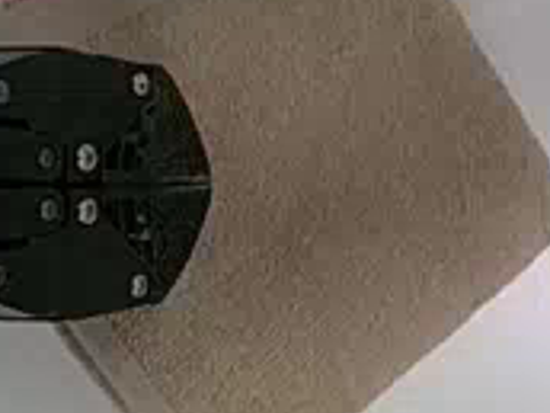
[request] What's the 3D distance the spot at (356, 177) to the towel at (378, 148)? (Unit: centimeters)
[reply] Measured point to point, the spot at (356, 177) and the towel at (378, 148) are 1.3 cm apart.
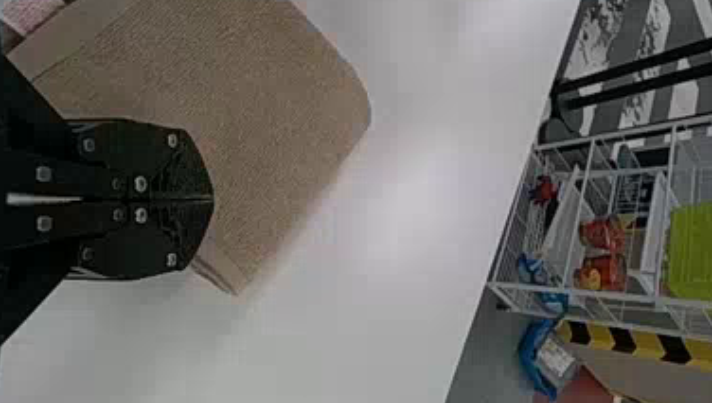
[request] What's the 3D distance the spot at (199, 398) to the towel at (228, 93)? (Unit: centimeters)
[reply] Measured point to point, the spot at (199, 398) and the towel at (228, 93) are 19.9 cm apart.
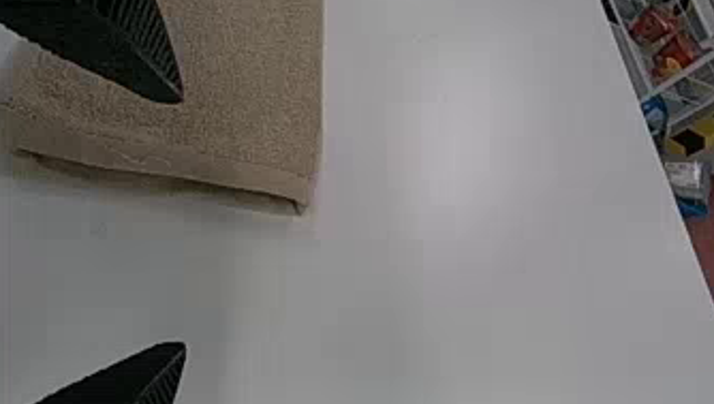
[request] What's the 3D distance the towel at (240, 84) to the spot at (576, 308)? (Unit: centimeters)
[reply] Measured point to point, the towel at (240, 84) and the spot at (576, 308) are 29.3 cm apart.
